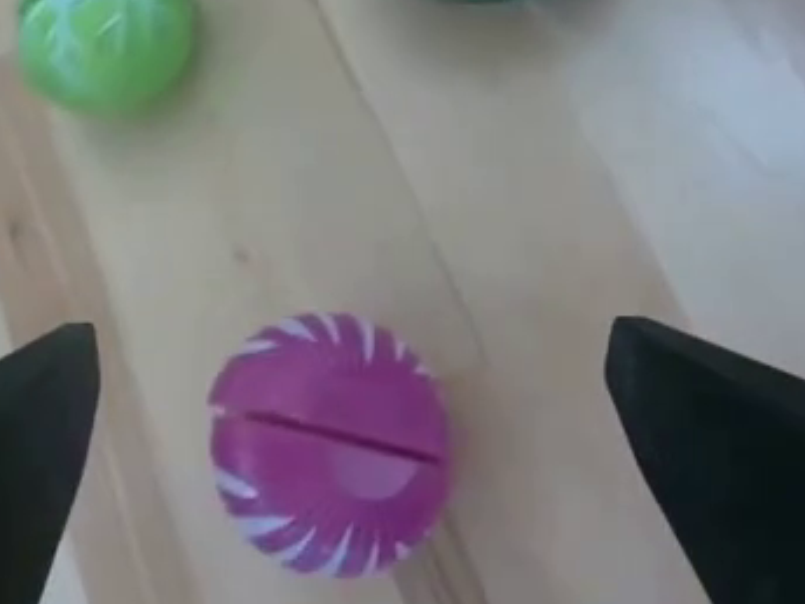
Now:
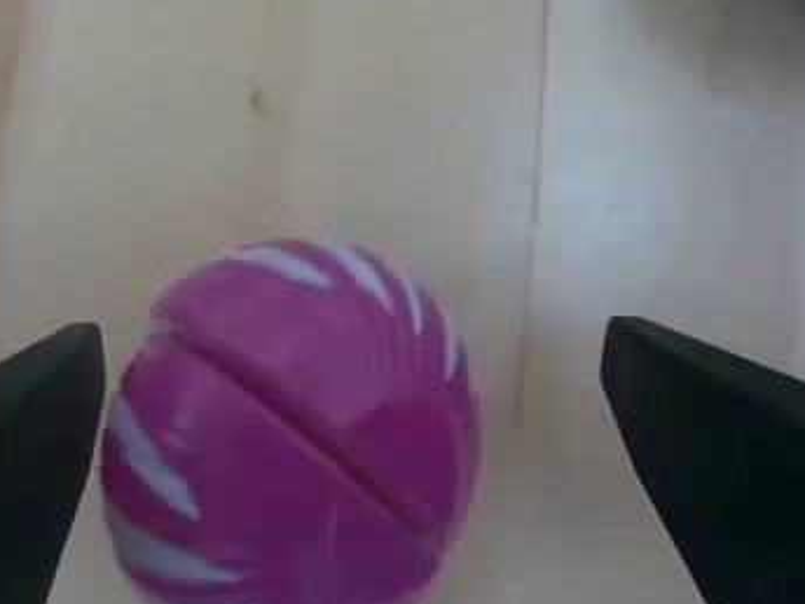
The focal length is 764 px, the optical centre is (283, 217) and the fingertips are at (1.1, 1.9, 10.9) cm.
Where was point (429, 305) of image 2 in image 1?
[346, 323]
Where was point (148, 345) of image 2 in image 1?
[210, 423]
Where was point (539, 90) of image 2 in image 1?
[389, 152]
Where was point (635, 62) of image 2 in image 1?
[437, 99]
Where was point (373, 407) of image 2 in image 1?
[322, 395]
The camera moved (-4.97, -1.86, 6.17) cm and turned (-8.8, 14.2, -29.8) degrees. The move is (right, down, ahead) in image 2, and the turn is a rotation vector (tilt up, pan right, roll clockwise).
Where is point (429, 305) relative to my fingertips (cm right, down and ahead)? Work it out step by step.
Match in image 1: (346, 323)
Lens distortion: small
Without the rotation = (346, 323) rotated by (8.8, -14.2, 29.8) degrees = (132, 179)
Shift in x = 132 - 429 = -297 px
Pixels from centre = 132 - 283 = -151 px
Depth = (focal length × move right - pixels from centre × move ahead) / shift = (764 × (-4.97) - (-151) × 6.17) / (-297) = (-3797.08 - (-931.67)) / (-297) = -2865.41 / (-297) = 9.6 cm
Right of the camera = (x - centre x) × depth / focal length = (429 - 283) × 9.6 / 764 = 1.8 cm
Down from the camera = (y - centre y) × depth / focal length = (305 - 217) × 9.6 / 764 = 1.1 cm
From the fingertips = (right, down, depth) - fingertips = (1.8, 1.1, 9.6) - (1.1, 1.9, 10.9) = (0.7, -0.8, -1.3) cm
Would the fingertips close on that exact spot? maybe
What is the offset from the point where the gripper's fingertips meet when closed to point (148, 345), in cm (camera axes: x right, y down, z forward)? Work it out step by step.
Match in image 1: (210, 423)
Lens distortion: small
Without the rotation = (210, 423) rotated by (8.8, -14.2, 29.8) degrees = (-47, 200)
Shift in x = -47 - 148 = -195 px
Pixels from centre = -47 - 283 = -330 px
Depth = (focal length × move right - pixels from centre × move ahead) / shift = (764 × (-4.97) - (-330) × 6.17) / (-195) = (-3797.08 - (-2036.1)) / (-195) = -1760.98 / (-195) = 9.0 cm
Right of the camera = (x - centre x) × depth / focal length = (148 - 283) × 9.0 / 764 = -1.6 cm
Down from the camera = (y - centre y) × depth / focal length = (345 - 217) × 9.0 / 764 = 1.5 cm
From the fingertips = (right, down, depth) - fingertips = (-1.6, 1.5, 9.0) - (1.1, 1.9, 10.9) = (-2.7, -0.4, -1.9) cm
Would the fingertips close on that exact spot? maybe
